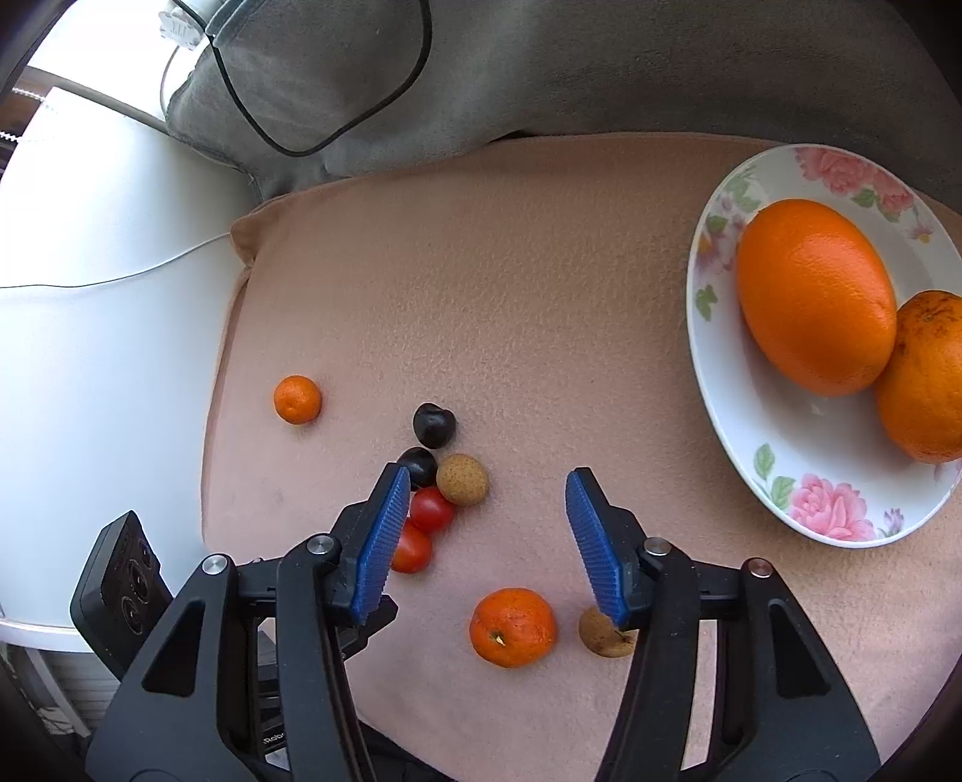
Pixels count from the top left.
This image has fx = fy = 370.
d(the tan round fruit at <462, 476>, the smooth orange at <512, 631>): 8 cm
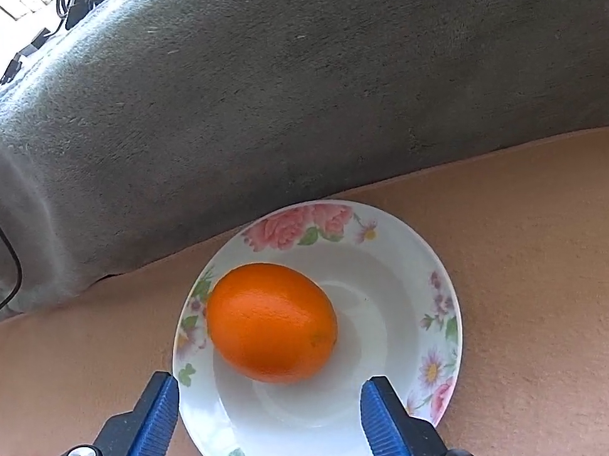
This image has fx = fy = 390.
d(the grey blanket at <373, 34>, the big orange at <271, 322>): 15 cm
